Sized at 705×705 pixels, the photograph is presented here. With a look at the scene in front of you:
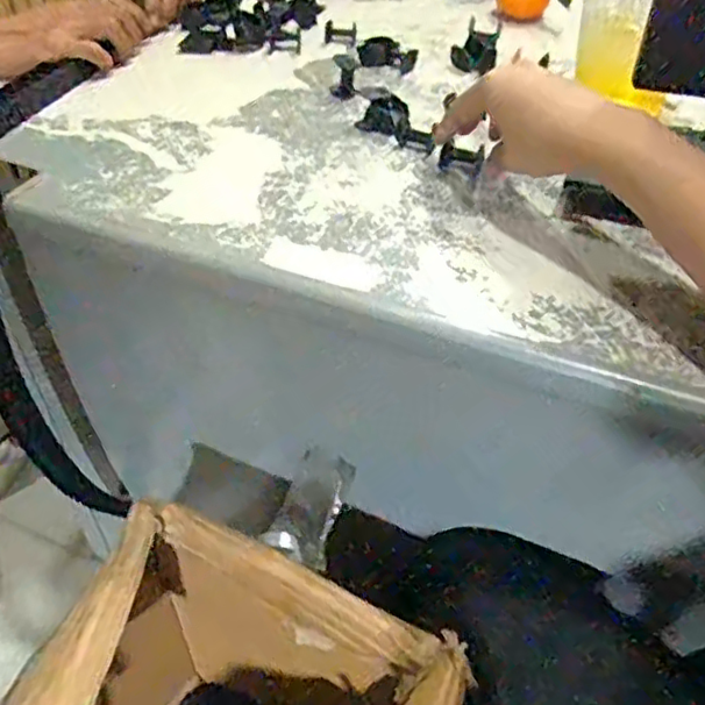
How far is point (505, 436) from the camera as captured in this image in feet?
1.998

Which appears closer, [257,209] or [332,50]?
[257,209]

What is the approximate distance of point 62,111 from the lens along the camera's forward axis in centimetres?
62.3

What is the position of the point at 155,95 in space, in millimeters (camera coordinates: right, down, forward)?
(-176, -229, 642)

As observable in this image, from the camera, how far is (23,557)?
3.989ft

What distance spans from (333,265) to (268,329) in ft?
0.670

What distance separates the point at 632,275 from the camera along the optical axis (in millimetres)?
465

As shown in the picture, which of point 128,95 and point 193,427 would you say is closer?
point 128,95

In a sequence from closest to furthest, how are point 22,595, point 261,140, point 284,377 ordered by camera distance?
1. point 261,140
2. point 284,377
3. point 22,595

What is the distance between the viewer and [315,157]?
570 millimetres

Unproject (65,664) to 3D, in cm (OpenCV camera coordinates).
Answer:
(-20.5, 22.4, 51.6)

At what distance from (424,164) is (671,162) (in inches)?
8.17

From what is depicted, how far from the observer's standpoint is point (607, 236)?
1.617ft

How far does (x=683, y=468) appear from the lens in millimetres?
517

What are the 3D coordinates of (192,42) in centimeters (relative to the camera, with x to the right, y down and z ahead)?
(-15.8, -30.6, 71.1)

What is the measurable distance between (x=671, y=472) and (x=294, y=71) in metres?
0.483

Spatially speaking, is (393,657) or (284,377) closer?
(393,657)

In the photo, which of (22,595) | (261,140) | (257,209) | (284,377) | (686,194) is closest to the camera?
(686,194)

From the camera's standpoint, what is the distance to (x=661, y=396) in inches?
15.82

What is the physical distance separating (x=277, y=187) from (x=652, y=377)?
0.965 feet

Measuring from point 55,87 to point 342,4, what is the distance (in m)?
0.338

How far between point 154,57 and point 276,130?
189mm

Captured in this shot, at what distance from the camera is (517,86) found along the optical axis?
45.8 centimetres
